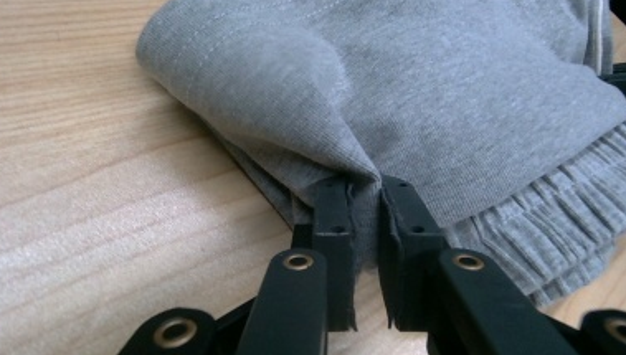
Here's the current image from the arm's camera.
does the spot at [603, 154] sit closer to the lens than the spot at [223, 50] does
(Y/N)

N

how far is the spot at [410, 284] from the spot at [319, 260] in real life

The vector from the spot at [319, 260] to the spot at [410, 284] has a length of 2.1 cm.

Are the camera and the spot at [603, 30] separated by more than 9 cm? (Y/N)

Y

Compute the depth of the spot at [436, 321] in camera coordinates.

The spot at [436, 321] appears at a camera distance of 7.1 cm.

